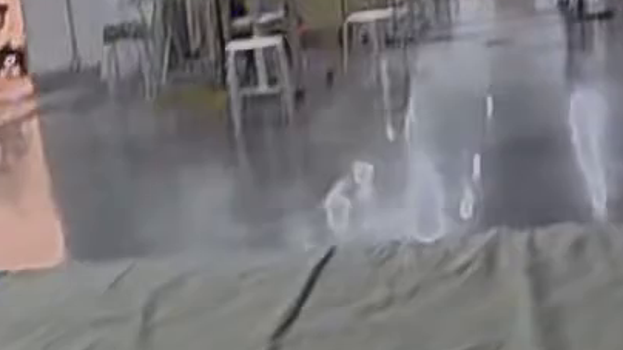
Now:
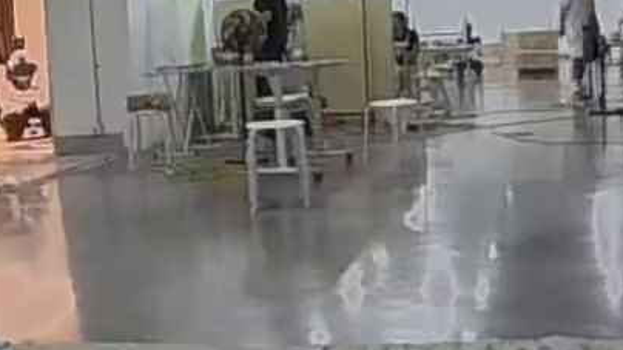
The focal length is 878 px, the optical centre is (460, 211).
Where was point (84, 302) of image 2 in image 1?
[71, 237]
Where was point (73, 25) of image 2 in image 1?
out of view
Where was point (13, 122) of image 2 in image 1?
out of view
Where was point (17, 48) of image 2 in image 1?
out of view
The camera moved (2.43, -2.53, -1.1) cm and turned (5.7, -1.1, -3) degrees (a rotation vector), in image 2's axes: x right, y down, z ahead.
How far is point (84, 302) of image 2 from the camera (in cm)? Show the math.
Same point in image 1: (71, 237)
Lens distortion: too large to triangulate
Depth by eye ≈ 311.4 cm
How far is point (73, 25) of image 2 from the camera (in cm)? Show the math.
Same point in image 1: out of view, so can't triangulate
Depth by eye ≈ 682.4 cm
